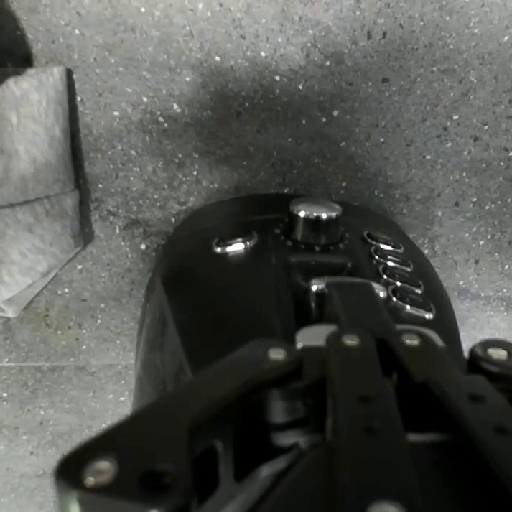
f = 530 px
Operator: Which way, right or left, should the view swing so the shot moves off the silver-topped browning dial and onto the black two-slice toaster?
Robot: left
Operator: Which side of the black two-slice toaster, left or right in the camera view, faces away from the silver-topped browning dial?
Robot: left
